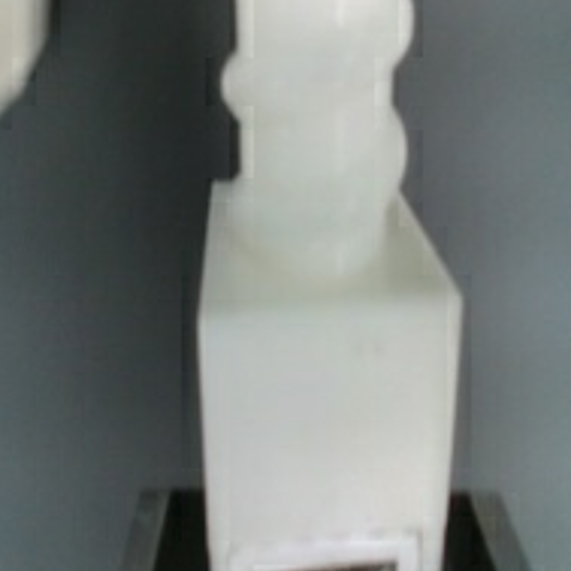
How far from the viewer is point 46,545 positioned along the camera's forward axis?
144 millimetres

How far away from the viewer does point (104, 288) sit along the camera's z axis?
0.13m

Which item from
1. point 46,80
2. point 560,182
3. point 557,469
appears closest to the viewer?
point 46,80

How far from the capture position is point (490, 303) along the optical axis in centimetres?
14.3

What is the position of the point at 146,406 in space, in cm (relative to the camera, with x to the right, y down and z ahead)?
(-4.0, 2.0, 13.7)

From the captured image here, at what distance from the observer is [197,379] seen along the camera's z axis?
13.7 cm

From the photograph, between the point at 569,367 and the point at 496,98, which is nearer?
the point at 496,98

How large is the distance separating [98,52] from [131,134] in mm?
13

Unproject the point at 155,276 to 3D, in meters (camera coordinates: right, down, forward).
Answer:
(-0.035, -0.001, 0.129)

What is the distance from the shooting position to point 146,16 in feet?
0.37

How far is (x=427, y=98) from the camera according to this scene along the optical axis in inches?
4.95

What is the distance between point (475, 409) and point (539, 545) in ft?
0.14

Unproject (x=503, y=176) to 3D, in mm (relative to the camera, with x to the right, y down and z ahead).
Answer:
(61, -17, 134)

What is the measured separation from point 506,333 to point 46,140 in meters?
0.13

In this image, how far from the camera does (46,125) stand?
117mm

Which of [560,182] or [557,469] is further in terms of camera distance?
[557,469]

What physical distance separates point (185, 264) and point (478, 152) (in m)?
0.08

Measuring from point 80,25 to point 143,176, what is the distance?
24 mm

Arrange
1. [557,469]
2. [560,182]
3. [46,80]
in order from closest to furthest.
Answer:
[46,80]
[560,182]
[557,469]

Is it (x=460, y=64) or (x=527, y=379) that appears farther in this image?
(x=527, y=379)

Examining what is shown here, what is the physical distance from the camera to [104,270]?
127mm

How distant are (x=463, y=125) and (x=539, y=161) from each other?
2.4 centimetres

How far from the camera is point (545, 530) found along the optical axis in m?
0.17
